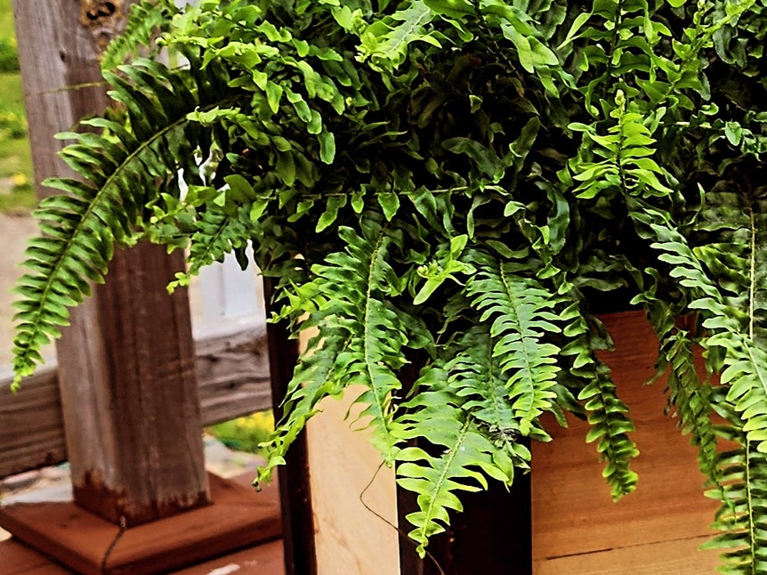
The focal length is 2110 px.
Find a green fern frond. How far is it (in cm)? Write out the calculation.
Pixel: (520, 336)
Endpoints: (500, 261), (536, 424)
Size in pixels = sqrt((536 - 500)**2 + (424 - 261)**2) = 167 px
True size ~ 10.4 cm
Depth = focal length * true size / size in pixels = 2110 * 10.4 / 167 = 131.4 cm
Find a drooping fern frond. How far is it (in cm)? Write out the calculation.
Pixel: (102, 198)
Endpoints: (12, 358), (180, 70)
Size in pixels = sqrt((180 - 12)**2 + (358 - 70)**2) = 333 px
True size ~ 21.9 cm
Depth = focal length * true size / size in pixels = 2110 * 21.9 / 333 = 138.8 cm
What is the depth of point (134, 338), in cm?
211.8
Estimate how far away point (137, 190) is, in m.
1.39
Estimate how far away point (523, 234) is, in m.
1.39
